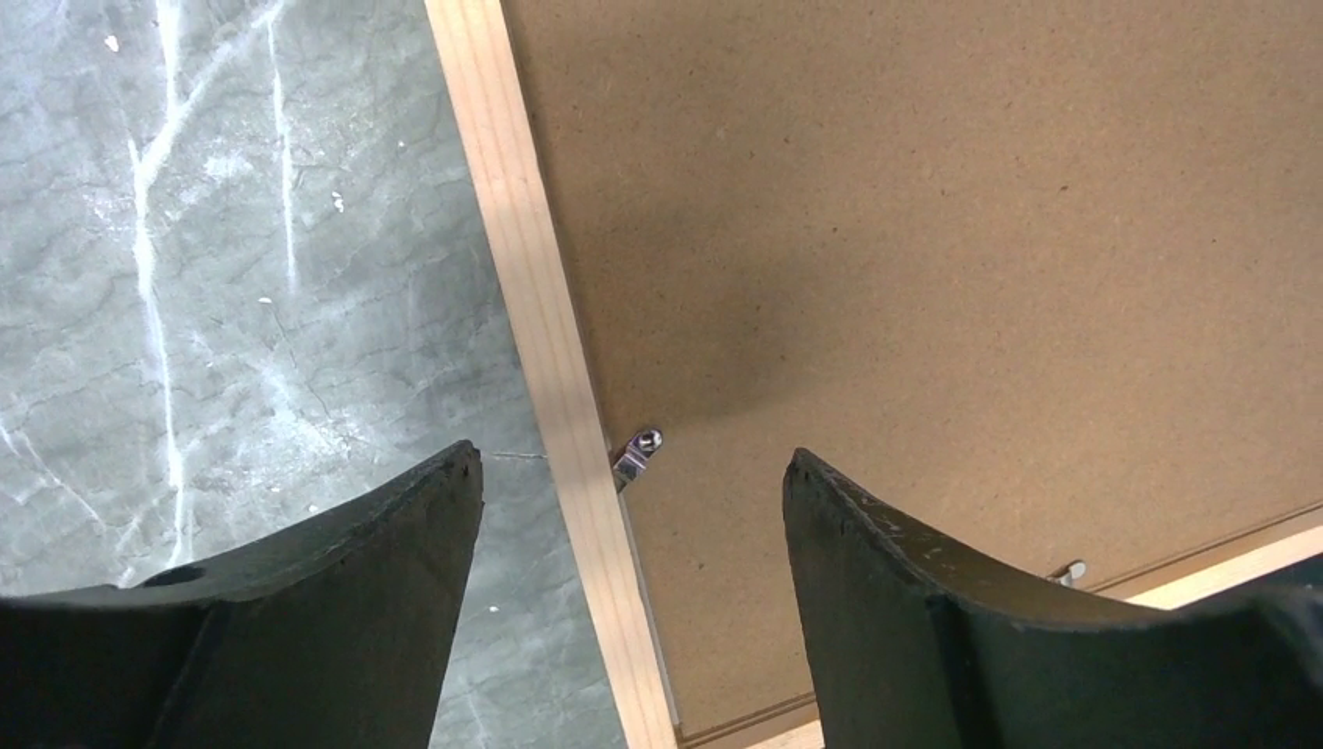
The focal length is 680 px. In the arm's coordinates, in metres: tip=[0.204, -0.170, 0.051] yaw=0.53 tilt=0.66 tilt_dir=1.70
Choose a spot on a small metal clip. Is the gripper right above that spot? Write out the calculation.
Small metal clip: at (645, 443)
Spot straight below the gripper: (609, 422)
Error right in the picture: about 0.011 m
Error up in the picture: about -0.010 m
Picture right, in the arm's axes = (cos(yaw), sin(yaw)) = (cos(0.53), sin(0.53)) = (0.863, 0.506)
Picture up, in the arm's axes = (-sin(yaw), cos(yaw)) = (-0.506, 0.863)
Move = error right * picture right + error up * picture up = 0.011 * (0.863, 0.506) + (-0.010) * (-0.506, 0.863) = (0.015, -0.003) m
Target = tip + move = (0.204, -0.170) + (0.015, -0.003) = (0.219, -0.173) m
Distance to move = sqrt(0.015^2 + (-0.003)^2) = 0.015 m
Lined up (within 0.02 m)? 0.015 < 0.02, so yes
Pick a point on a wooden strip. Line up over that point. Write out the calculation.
Wooden strip: at (470, 31)
Spot straight below the gripper: (609, 422)
Error right in the picture: about -0.028 m
Error up in the picture: about 0.088 m
Picture right, in the arm's axes = (cos(yaw), sin(yaw)) = (cos(0.53), sin(0.53)) = (0.863, 0.506)
Picture up, in the arm's axes = (-sin(yaw), cos(yaw)) = (-0.506, 0.863)
Move = error right * picture right + error up * picture up = -0.028 * (0.863, 0.506) + 0.088 * (-0.506, 0.863) = (-0.069, 0.062) m
Target = tip + move = (0.204, -0.170) + (-0.069, 0.062) = (0.135, -0.108) m
Distance to move = sqrt((-0.069)^2 + 0.062^2) = 0.093 m
Already lined up (within 0.02 m)? 0.093 >= 0.02, so no
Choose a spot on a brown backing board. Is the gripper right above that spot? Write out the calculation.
Brown backing board: at (939, 219)
Spot straight below the gripper: (609, 422)
Error right in the picture: about 0.095 m
Error up in the picture: about 0.050 m
Picture right, in the arm's axes = (cos(yaw), sin(yaw)) = (cos(0.53), sin(0.53)) = (0.863, 0.506)
Picture up, in the arm's axes = (-sin(yaw), cos(yaw)) = (-0.506, 0.863)
Move = error right * picture right + error up * picture up = 0.095 * (0.863, 0.506) + 0.050 * (-0.506, 0.863) = (0.057, 0.091) m
Target = tip + move = (0.204, -0.170) + (0.057, 0.091) = (0.261, -0.079) m
Distance to move = sqrt(0.057^2 + 0.091^2) = 0.107 m
Lined up (within 0.02 m)? 0.107 >= 0.02, so no
